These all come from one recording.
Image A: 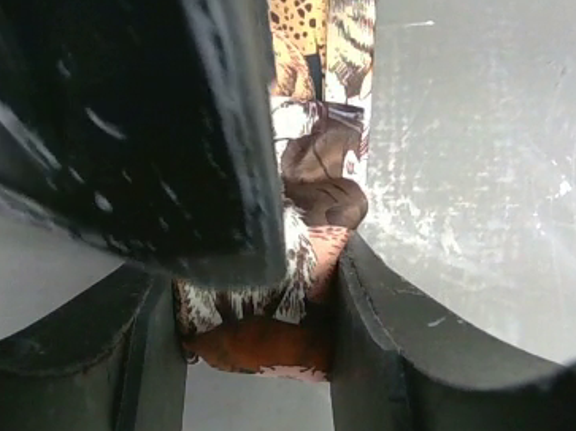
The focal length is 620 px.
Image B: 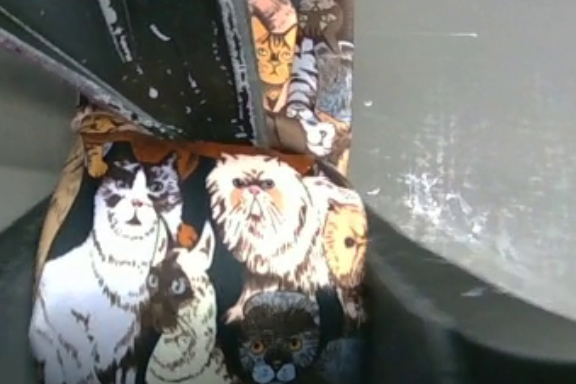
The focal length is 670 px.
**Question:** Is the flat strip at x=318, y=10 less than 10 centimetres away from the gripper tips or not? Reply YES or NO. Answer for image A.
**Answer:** YES

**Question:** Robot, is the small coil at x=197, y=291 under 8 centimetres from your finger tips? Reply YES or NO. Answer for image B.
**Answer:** YES

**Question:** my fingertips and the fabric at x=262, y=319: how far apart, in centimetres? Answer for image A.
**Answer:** The straight-line distance between the gripper tips and the fabric at x=262, y=319 is 3.3 centimetres.

